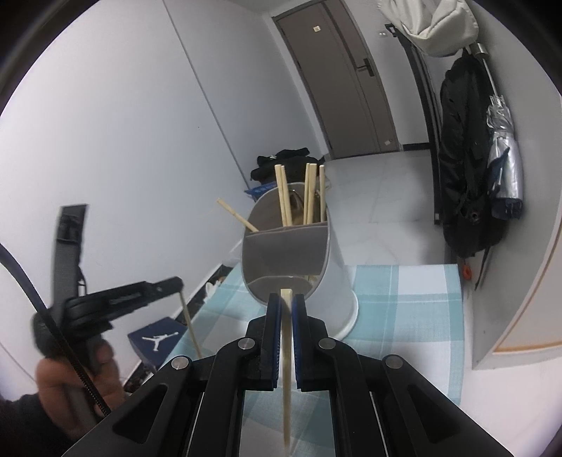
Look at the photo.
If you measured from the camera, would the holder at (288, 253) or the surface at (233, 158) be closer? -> the holder at (288, 253)
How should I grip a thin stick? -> Close the jaws gently around it and keep it upright so it doesn't slip or snap.
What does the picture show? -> A black gripper holds a thin wooden stick in front of a grey container with more sticks in it, on a pale blue and white surface, while a hand at the left holds another black gripper with a stick.
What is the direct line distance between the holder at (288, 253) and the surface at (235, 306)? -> approximately 19.5 centimetres
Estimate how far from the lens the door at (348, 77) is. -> approximately 172.9 centimetres
